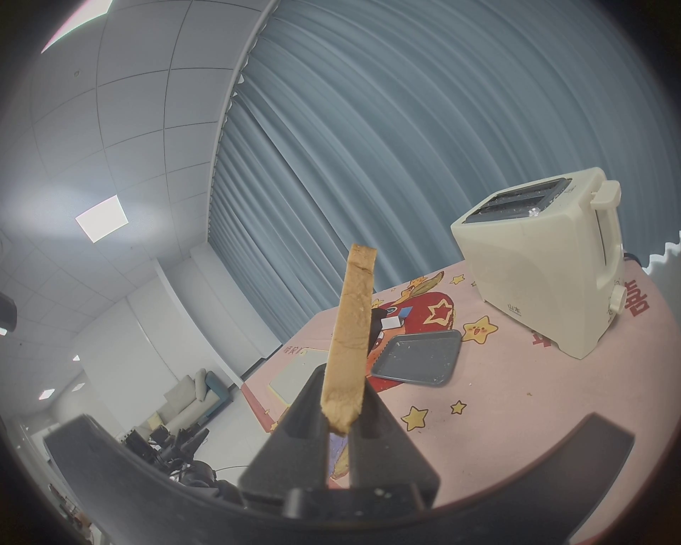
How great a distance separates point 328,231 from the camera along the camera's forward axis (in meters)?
1.363

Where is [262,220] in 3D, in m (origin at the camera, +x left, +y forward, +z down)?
(0.830, 1.835, -0.549)

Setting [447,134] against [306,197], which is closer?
[447,134]

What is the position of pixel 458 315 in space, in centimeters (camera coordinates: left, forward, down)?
(-23.0, 31.6, 8.6)

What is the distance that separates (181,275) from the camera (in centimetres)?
308.8

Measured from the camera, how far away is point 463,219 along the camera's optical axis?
0.267m

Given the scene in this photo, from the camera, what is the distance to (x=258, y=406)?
457mm

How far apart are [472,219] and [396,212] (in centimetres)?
83.8

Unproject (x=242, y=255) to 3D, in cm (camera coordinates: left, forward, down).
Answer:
(148.0, 259.5, -24.9)

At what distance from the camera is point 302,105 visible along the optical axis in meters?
0.954

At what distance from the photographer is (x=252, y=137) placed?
1329 millimetres

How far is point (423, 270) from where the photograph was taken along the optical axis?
1.095 m

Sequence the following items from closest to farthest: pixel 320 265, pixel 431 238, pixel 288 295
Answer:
pixel 431 238 < pixel 320 265 < pixel 288 295

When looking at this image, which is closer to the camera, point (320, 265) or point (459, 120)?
point (459, 120)

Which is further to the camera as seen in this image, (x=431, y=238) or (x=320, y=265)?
(x=320, y=265)

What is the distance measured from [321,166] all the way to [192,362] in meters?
3.939

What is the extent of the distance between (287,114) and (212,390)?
151.12 inches

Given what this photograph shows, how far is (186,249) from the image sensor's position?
9.947 feet

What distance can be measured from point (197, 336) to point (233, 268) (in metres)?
1.479

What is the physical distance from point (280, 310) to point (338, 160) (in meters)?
2.302

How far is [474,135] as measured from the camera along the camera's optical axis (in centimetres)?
59.7

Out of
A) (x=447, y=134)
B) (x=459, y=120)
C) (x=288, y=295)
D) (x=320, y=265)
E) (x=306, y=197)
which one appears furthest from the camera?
(x=288, y=295)

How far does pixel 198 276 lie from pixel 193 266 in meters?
0.245
